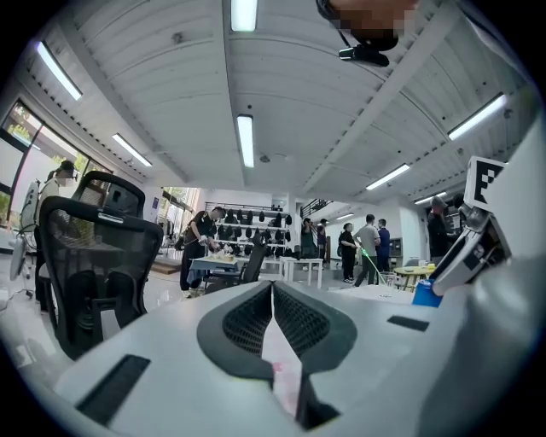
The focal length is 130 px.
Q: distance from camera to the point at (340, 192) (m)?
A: 4.115 m
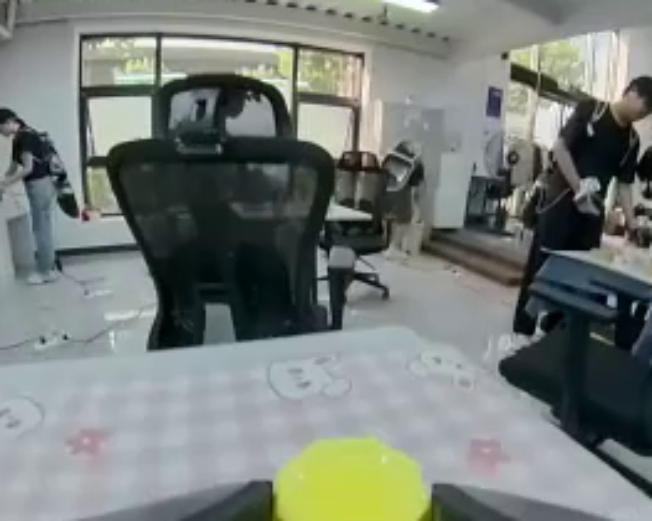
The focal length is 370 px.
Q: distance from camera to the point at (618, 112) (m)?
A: 1.637 m
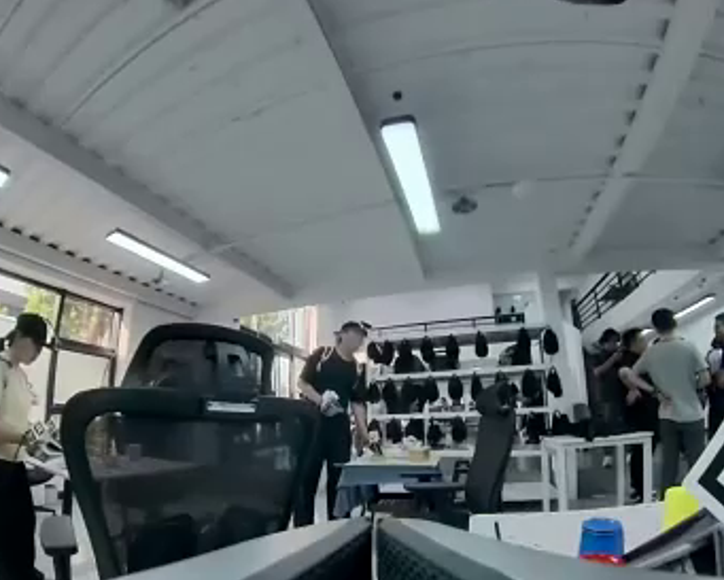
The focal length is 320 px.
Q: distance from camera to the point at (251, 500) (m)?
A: 0.563 m
